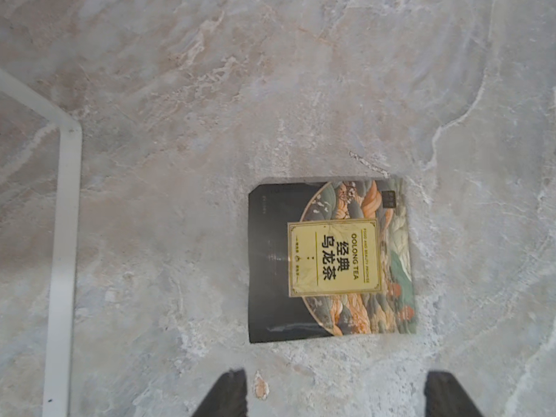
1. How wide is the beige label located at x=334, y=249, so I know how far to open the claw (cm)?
Approx. 5.0 cm.
